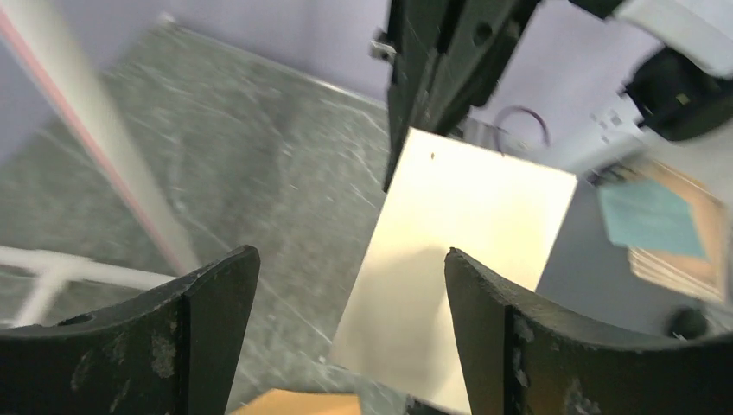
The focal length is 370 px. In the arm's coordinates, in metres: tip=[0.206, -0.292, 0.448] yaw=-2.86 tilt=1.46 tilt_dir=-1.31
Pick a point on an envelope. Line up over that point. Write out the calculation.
Envelope: pixel (477, 201)
Where the gripper would land: (303, 391)
Offset right in the image ≈ 0.051 m
Offset up in the image ≈ 0.021 m
Image right, in the arm's axes = (cos(yaw), sin(yaw)) = (cos(-2.86), sin(-2.86)) = (-0.961, -0.278)
Image up, in the arm's axes = (-sin(yaw), cos(yaw)) = (0.278, -0.961)
Move = offset right × image right + offset up × image up = 0.051 × (-0.961, -0.278) + 0.021 × (0.278, -0.961) = (-0.043, -0.034) m
Target = tip + move = (0.206, -0.292) + (-0.043, -0.034) = (0.163, -0.326) m
Length of the move = √((-0.043)² + (-0.034)²) = 0.055 m
Lined up to begin with (within 0.02 m)? 0.055 ≥ 0.02, so no
